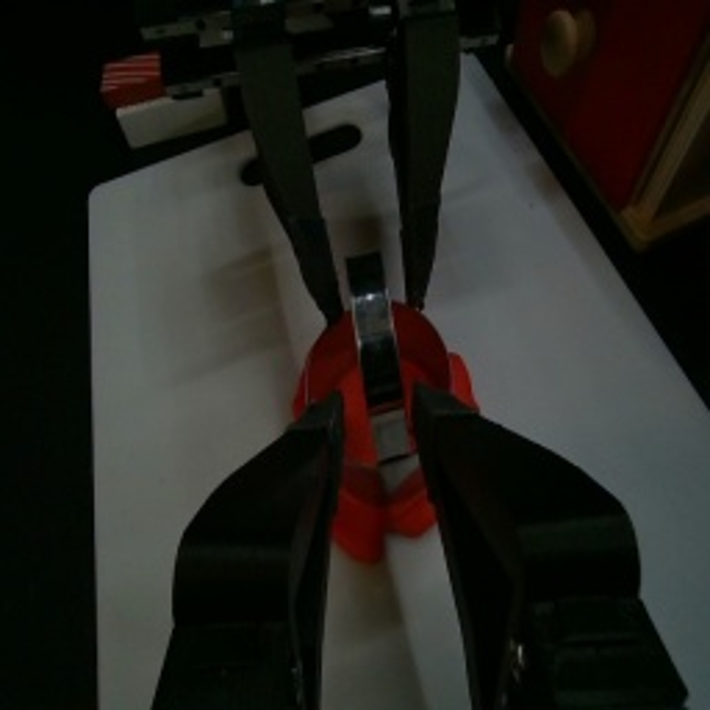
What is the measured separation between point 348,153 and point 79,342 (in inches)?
6.91

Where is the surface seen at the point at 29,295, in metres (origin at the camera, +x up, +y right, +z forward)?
(0.025, -0.184, 0.243)

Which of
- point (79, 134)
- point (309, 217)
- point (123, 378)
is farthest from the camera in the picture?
point (79, 134)

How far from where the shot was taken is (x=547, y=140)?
27.0 cm

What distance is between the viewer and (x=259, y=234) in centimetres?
25.3

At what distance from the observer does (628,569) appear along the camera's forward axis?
7.0cm

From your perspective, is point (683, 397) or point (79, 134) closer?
point (683, 397)

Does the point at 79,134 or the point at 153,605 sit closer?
the point at 153,605

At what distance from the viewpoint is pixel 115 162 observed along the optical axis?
0.937 ft

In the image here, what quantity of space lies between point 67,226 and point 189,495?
164mm

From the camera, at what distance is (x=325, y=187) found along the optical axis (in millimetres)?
265

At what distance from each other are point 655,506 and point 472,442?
5.21 inches

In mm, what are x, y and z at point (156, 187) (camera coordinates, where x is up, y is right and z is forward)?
(80, -126, 274)

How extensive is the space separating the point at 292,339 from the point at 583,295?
152 mm

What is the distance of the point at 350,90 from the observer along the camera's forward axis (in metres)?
0.30

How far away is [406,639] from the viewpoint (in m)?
0.17

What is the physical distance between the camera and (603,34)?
19.9 cm

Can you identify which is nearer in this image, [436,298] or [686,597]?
[686,597]

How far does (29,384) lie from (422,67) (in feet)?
0.72

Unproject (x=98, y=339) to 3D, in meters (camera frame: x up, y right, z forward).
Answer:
(0.006, -0.136, 0.228)

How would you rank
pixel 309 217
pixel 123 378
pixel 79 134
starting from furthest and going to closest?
pixel 79 134
pixel 123 378
pixel 309 217

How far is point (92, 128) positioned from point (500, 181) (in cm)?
27.7

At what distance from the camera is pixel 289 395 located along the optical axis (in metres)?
0.21
